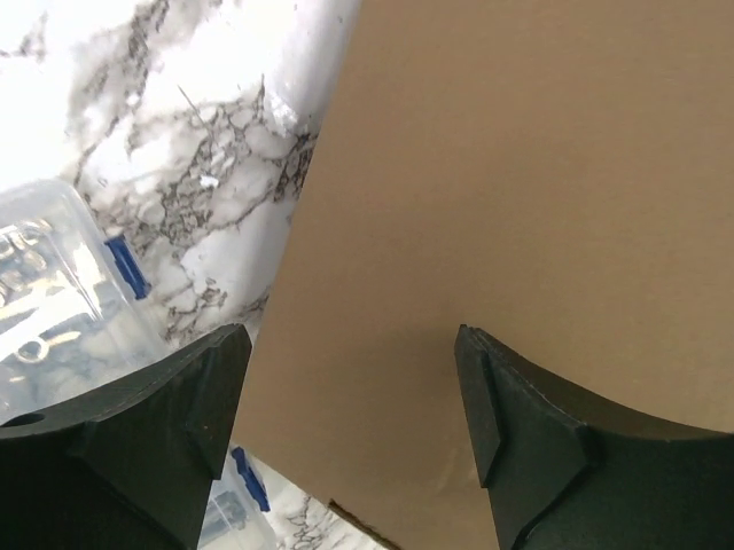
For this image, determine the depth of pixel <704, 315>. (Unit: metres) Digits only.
0.133
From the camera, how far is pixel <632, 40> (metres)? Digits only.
0.143
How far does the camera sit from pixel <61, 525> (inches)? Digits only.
2.5
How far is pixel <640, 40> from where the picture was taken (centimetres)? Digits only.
14.2
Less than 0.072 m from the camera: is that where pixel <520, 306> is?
No.
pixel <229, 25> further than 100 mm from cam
Yes.
